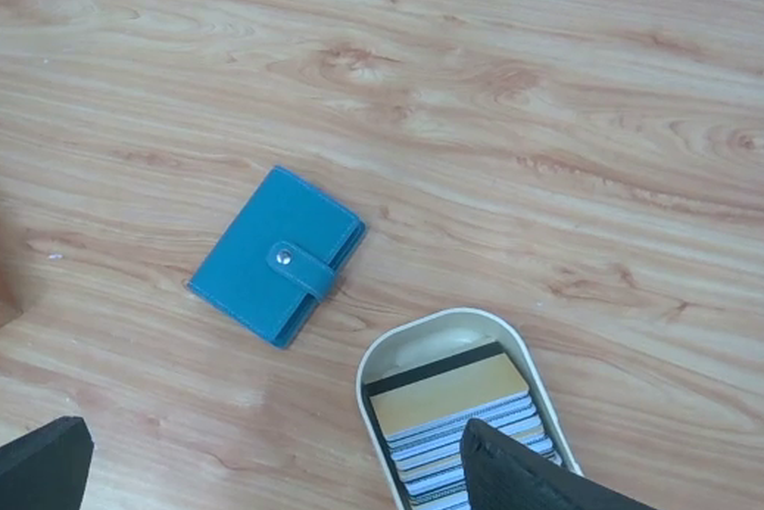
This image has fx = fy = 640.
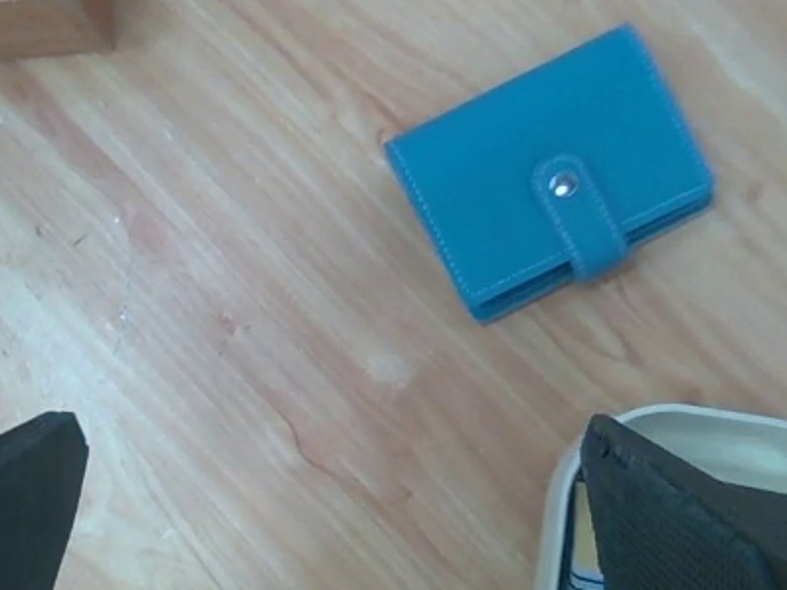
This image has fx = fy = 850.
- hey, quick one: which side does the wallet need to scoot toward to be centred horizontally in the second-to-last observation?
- Right.
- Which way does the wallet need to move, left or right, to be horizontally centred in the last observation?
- Left.
